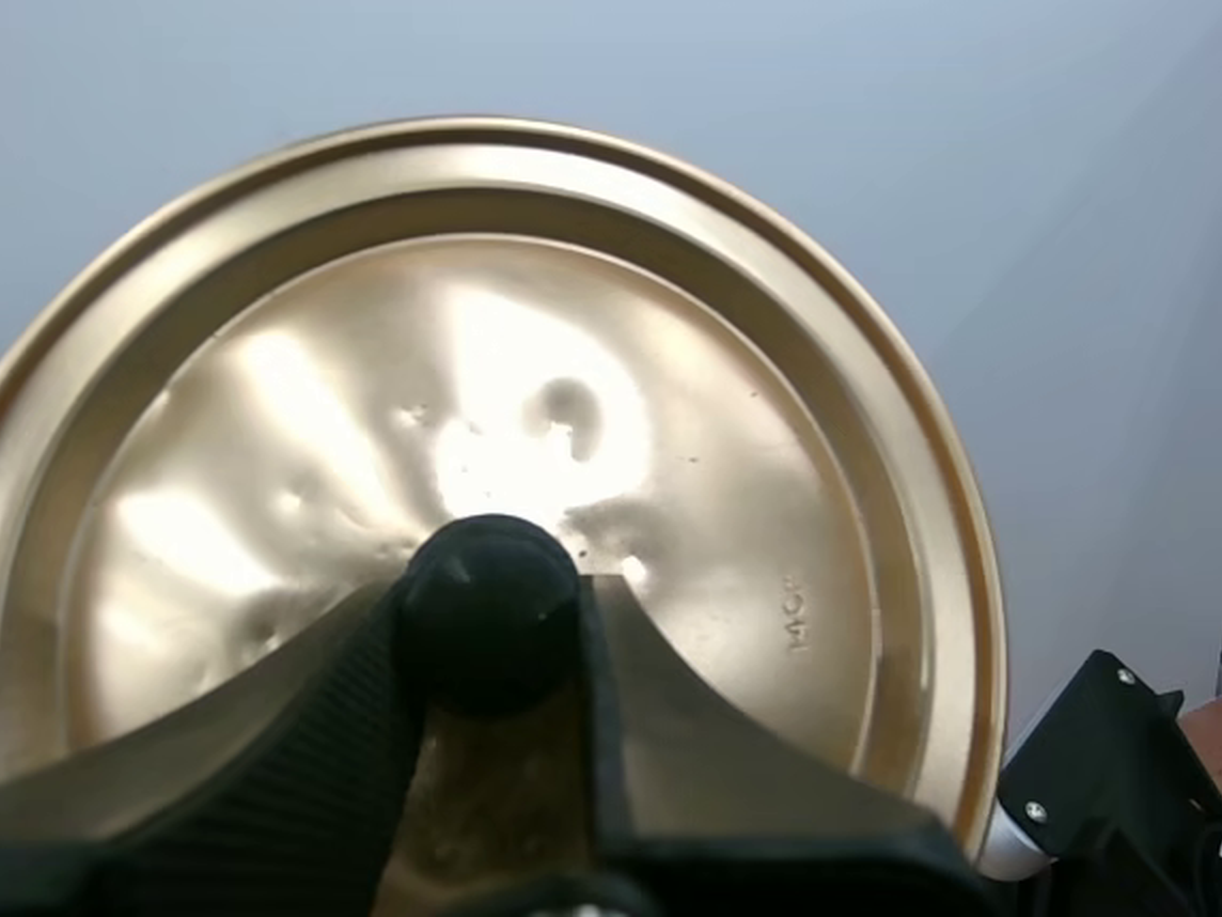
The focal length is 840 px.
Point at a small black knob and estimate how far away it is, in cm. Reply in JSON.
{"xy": [490, 597], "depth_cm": 11.4}
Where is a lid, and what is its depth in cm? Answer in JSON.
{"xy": [394, 330], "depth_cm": 15.1}
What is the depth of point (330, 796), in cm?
8.7
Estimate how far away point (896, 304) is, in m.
0.484
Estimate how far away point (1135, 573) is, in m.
0.649
